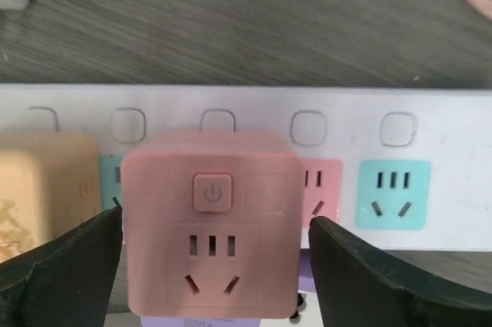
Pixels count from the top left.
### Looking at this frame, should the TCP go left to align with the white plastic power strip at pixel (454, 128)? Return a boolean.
False

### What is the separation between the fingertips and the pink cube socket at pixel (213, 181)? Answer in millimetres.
32 mm.

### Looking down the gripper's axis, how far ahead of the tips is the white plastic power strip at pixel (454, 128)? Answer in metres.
0.049 m.

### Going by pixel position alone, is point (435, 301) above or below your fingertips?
Below.

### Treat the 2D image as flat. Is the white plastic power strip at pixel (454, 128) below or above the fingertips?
Above.

